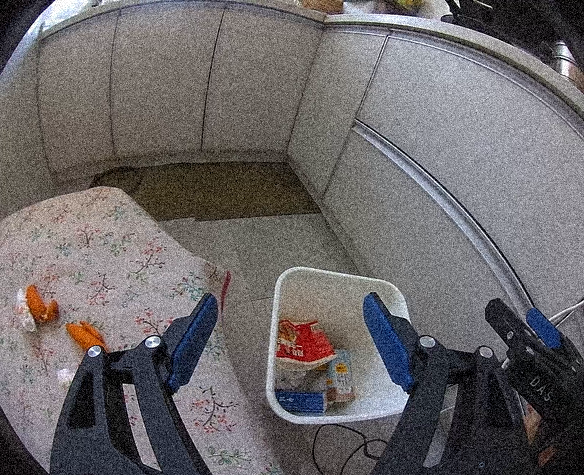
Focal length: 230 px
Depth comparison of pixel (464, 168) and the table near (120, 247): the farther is pixel (464, 168).
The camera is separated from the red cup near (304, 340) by 16.1 inches.
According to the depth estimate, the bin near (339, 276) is 13.4 inches from the camera.
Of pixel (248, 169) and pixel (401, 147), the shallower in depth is pixel (401, 147).
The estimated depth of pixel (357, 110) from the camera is 22.3 inches.
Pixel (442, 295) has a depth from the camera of 15.6 inches.
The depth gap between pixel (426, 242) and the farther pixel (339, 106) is 7.8 inches.
